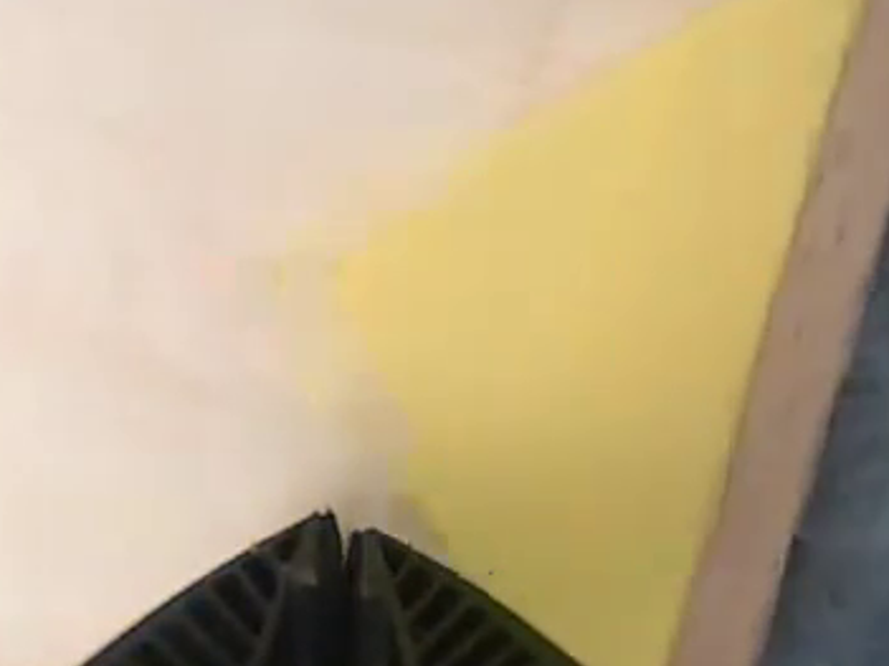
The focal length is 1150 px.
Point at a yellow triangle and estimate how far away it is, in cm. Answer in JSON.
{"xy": [555, 322], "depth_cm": 12.8}
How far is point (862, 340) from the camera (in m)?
0.129
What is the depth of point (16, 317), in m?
0.126
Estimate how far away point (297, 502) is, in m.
0.130
